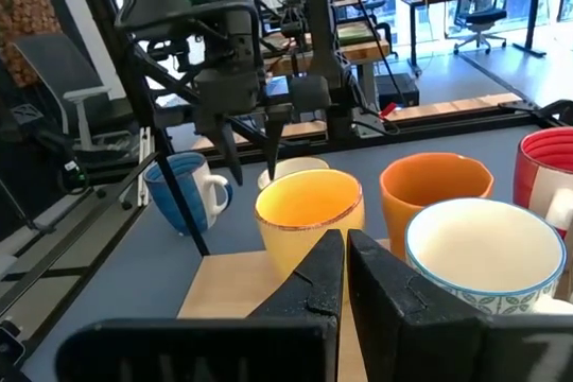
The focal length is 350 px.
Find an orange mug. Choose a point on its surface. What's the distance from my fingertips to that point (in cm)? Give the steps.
Where the fingertips would meet: at (350, 246), depth ≈ 10.9 cm
Orange mug: at (427, 178), depth ≈ 31.2 cm
Forward = object depth - fingertip depth = 31.2 - 10.9 = 20.3 cm
Right of the fingertips ≈ 8.8 cm
Down from the fingertips ≈ -2.7 cm
Distance = sqrt(forward^2 + right^2 + down^2) = sqrt(20.3^2 + 8.8^2 + (-2.7)^2) = 22.3 cm
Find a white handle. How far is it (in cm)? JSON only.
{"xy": [566, 201], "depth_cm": 23.6}
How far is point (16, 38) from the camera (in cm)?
206.2
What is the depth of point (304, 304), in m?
0.063
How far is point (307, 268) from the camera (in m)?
0.078
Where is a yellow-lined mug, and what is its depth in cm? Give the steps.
Pixel: (311, 203)
Edge pixels: (263, 240), (356, 180)
Size in the image = sqrt((356 - 263)^2 + (240 - 180)^2) = 111 px
True size ≈ 8.9 cm
Depth = focal length * true size / size in the image = 350 * 8.9 / 111 = 28.1 cm
